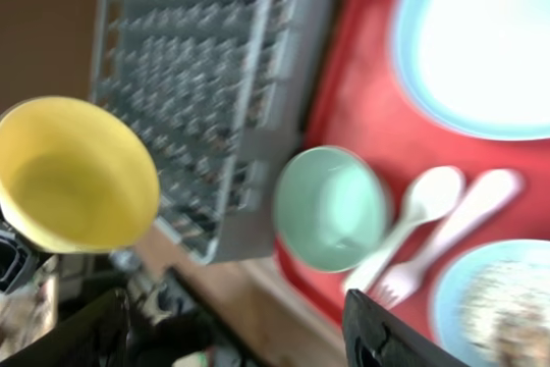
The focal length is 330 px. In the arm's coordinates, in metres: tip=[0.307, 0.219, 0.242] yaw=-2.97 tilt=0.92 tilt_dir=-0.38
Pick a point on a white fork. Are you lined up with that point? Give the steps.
White fork: at (497, 185)
Where the gripper would land if lowered vertically: (467, 228)
Gap right in the image ≈ 0.019 m
Gap up in the image ≈ 0.035 m
Image right, in the arm's axes = (cos(yaw), sin(yaw)) = (cos(-2.97), sin(-2.97)) = (-0.985, -0.171)
Image up, in the arm's axes = (-sin(yaw), cos(yaw)) = (0.171, -0.985)
Move = gap right × image right + gap up × image up = 0.019 × (-0.985, -0.171) + 0.035 × (0.171, -0.985) = (-0.013, -0.038) m
Target = tip + move = (0.307, 0.219) + (-0.013, -0.038) = (0.294, 0.181) m
Distance to move = √((-0.013)² + (-0.038)²) = 0.040 m
Lined up (within 0.02 m)? 0.040 ≥ 0.02, so no
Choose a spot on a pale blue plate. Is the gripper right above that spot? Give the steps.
Pale blue plate: at (542, 253)
Where the gripper would land if lowered vertically: (467, 228)
Gap right in the image ≈ 0.045 m
Gap up in the image ≈ -0.009 m
Image right, in the arm's axes = (cos(yaw), sin(yaw)) = (cos(-2.97), sin(-2.97)) = (-0.985, -0.171)
Image up, in the arm's axes = (-sin(yaw), cos(yaw)) = (0.171, -0.985)
Move = gap right × image right + gap up × image up = 0.045 × (-0.985, -0.171) + (-0.009) × (0.171, -0.985) = (-0.046, 0.001) m
Target = tip + move = (0.307, 0.219) + (-0.046, 0.001) = (0.261, 0.220) m
Distance to move = √((-0.046)² + 0.001²) = 0.046 m
Lined up (within 0.02 m)? 0.046 ≥ 0.02, so no
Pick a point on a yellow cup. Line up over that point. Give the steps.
Yellow cup: at (73, 172)
Where the gripper would land if lowered vertically: (467, 228)
Gap right in the image ≈ -0.119 m
Gap up in the image ≈ 0.041 m
Image right, in the arm's axes = (cos(yaw), sin(yaw)) = (cos(-2.97), sin(-2.97)) = (-0.985, -0.171)
Image up, in the arm's axes = (-sin(yaw), cos(yaw)) = (0.171, -0.985)
Move = gap right × image right + gap up × image up = -0.119 × (-0.985, -0.171) + 0.041 × (0.171, -0.985) = (0.124, -0.020) m
Target = tip + move = (0.307, 0.219) + (0.124, -0.020) = (0.431, 0.199) m
Distance to move = √(0.124² + (-0.020)²) = 0.126 m
Lined up before the move (within 0.02 m)? 0.126 ≥ 0.02, so no
